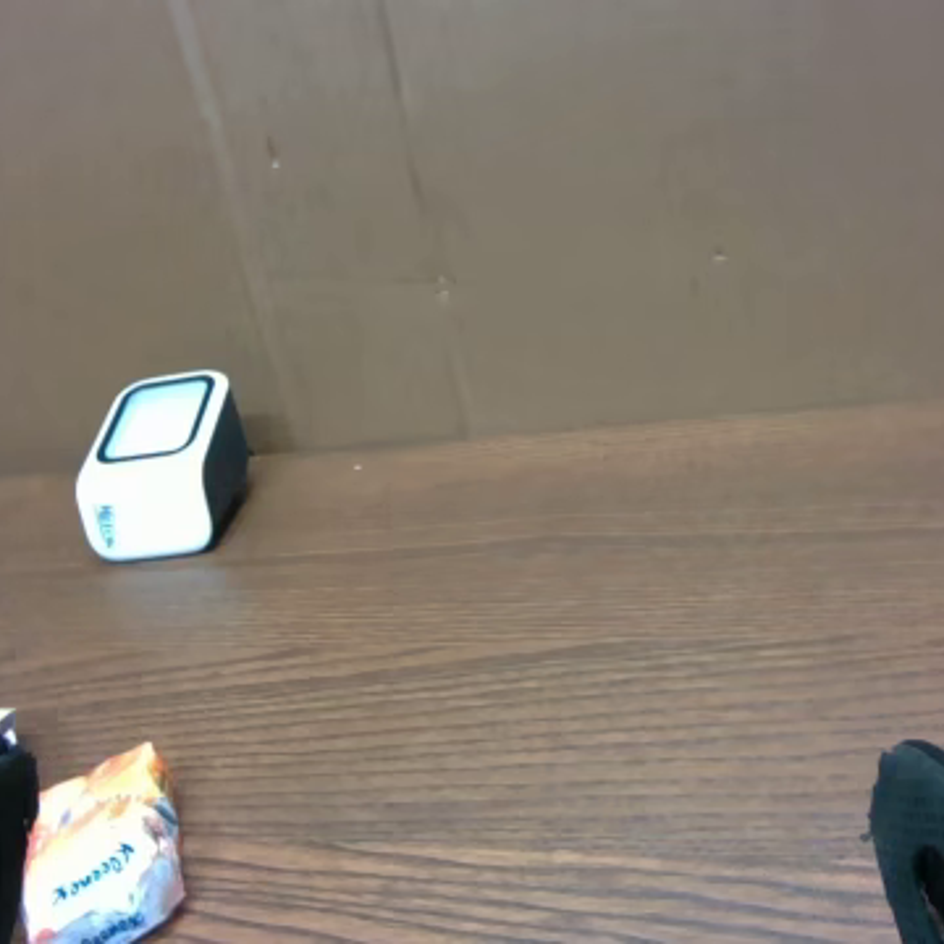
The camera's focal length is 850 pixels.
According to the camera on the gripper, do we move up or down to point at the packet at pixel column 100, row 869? Move down in the image.
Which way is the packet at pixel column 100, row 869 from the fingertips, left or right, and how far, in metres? Approximately 0.130 m left.
